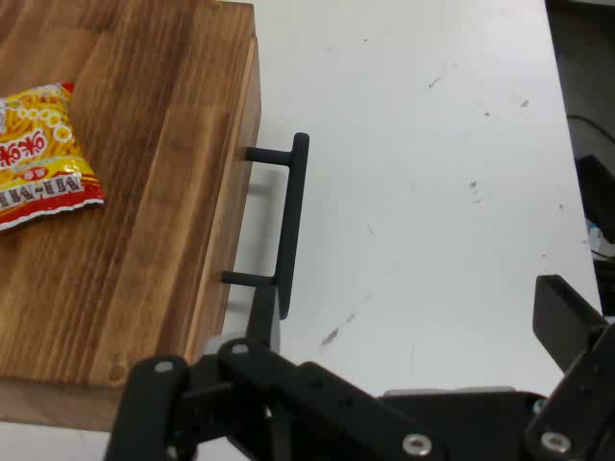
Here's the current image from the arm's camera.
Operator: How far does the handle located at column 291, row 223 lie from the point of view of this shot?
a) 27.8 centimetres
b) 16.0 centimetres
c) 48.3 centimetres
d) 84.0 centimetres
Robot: c
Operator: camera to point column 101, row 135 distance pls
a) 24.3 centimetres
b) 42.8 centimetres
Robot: b
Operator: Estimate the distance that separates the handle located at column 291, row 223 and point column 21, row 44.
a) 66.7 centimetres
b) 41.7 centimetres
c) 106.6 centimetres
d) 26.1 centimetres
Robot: d
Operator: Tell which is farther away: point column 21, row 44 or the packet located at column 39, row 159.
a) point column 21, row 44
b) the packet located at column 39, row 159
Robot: a
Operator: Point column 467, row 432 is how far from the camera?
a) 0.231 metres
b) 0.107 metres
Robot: b
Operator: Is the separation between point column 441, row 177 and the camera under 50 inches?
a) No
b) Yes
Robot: b
